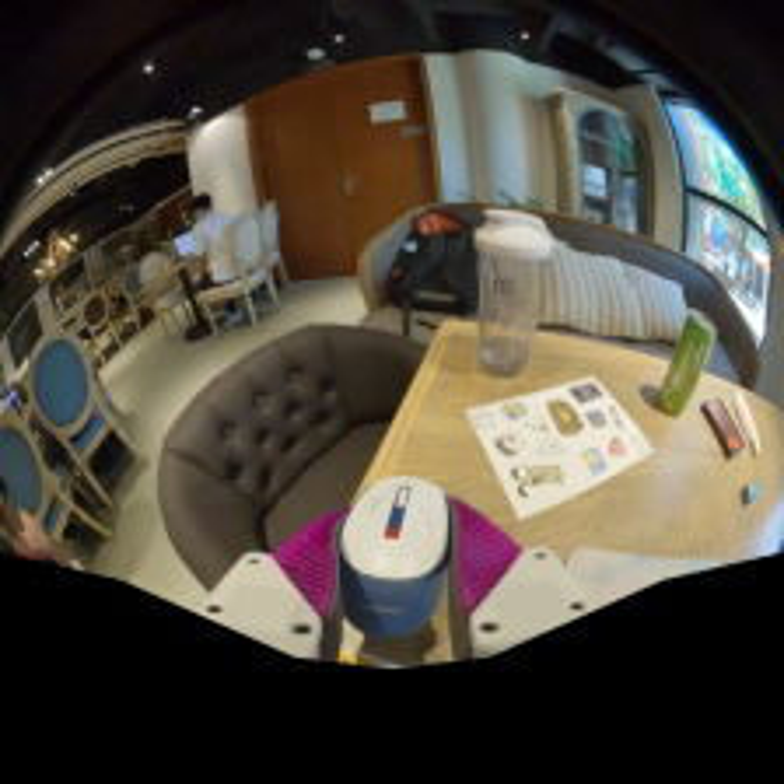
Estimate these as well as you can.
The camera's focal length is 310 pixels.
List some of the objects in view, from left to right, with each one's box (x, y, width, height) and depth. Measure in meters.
brown tufted armchair: [158, 326, 266, 266]; 0.622 m
blue upholstered chair: [256, 200, 34, 87]; 2.382 m
black backpack: [385, 210, 95, 126]; 1.096 m
white sticker sheet: [466, 378, 188, 140]; 0.305 m
striped cushion: [539, 242, 105, 98]; 0.890 m

